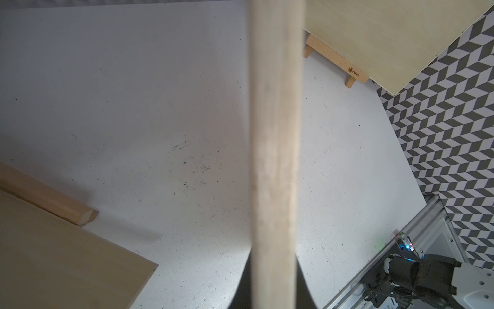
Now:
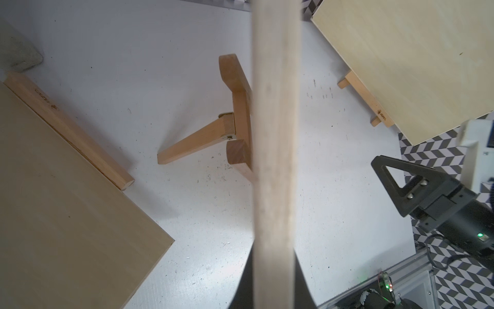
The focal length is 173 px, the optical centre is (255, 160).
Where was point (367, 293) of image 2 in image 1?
[390, 260]
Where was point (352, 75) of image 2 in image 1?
[313, 38]
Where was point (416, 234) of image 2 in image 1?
[421, 185]
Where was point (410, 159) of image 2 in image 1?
[394, 111]
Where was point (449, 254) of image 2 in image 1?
[460, 194]
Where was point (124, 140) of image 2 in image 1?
[76, 170]
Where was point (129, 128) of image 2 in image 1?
[80, 156]
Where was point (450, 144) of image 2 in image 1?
[430, 82]
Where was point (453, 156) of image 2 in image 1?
[436, 94]
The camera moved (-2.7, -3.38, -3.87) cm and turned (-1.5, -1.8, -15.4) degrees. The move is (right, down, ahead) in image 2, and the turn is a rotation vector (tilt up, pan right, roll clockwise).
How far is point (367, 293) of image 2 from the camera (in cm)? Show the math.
In image 1: (390, 260)
Lens distortion: small, but non-square pixels can throw off triangulation
Depth ≈ 47.6 cm
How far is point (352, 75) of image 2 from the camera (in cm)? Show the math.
In image 1: (313, 38)
Lens distortion: small, but non-square pixels can throw off triangulation
Depth ≈ 46.9 cm
